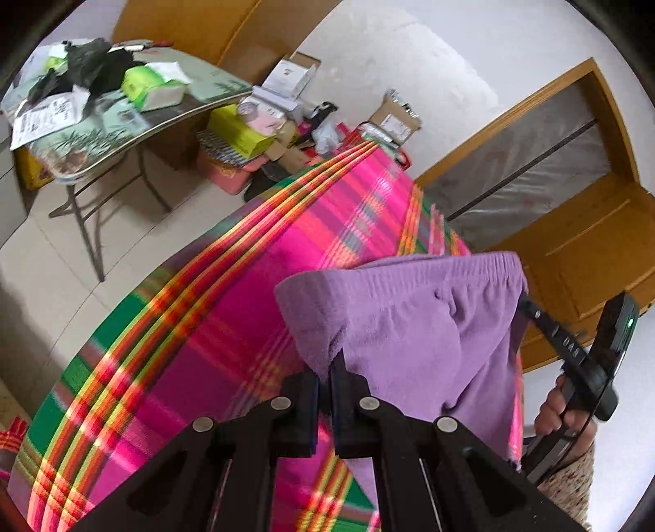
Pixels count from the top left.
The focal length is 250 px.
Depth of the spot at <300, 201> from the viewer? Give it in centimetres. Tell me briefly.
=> Roughly 23.2cm.
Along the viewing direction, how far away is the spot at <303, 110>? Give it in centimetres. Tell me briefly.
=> 101.5cm.
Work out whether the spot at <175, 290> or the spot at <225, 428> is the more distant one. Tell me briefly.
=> Probably the spot at <175, 290>.
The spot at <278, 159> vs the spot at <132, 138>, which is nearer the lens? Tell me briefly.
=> Going with the spot at <132, 138>.
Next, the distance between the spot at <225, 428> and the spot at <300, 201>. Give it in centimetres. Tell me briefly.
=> ~20.8cm
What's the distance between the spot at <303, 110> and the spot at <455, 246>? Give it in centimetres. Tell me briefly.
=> ~101.4cm
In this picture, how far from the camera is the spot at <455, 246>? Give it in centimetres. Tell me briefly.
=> Estimated at 50.3cm.
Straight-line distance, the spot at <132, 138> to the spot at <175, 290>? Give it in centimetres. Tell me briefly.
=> Somewhere around 34.2cm.
